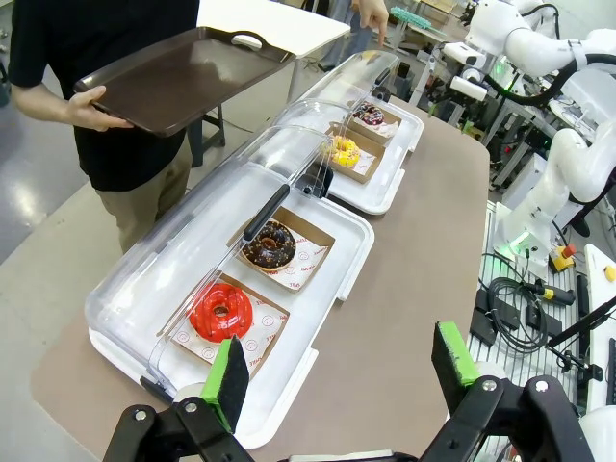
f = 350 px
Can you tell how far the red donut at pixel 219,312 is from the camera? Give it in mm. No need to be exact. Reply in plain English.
485 millimetres.

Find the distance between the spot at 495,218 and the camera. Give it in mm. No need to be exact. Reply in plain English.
Roughly 1029 millimetres.

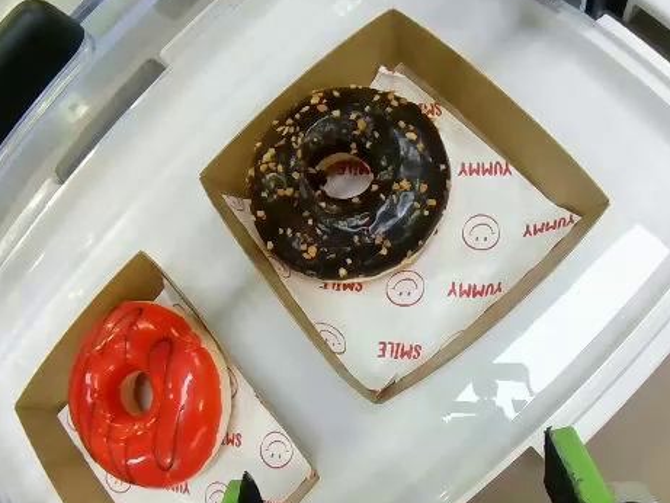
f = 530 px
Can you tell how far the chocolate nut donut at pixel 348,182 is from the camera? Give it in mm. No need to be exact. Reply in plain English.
252 millimetres.

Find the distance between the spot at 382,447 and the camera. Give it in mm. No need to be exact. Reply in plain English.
Roughly 226 millimetres.

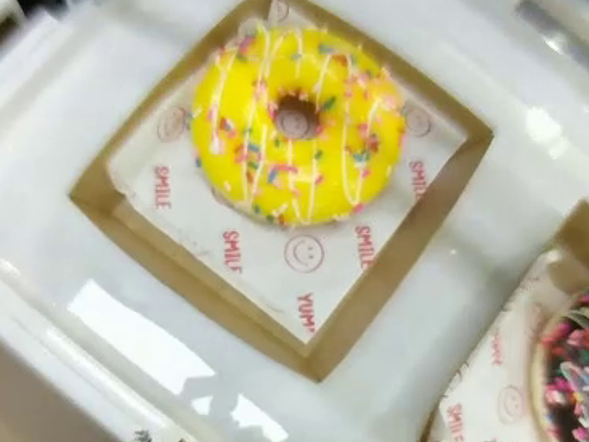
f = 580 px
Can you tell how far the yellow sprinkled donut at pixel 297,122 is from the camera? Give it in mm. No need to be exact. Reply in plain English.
261 millimetres.

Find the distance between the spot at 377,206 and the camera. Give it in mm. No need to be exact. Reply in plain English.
Roughly 270 millimetres.

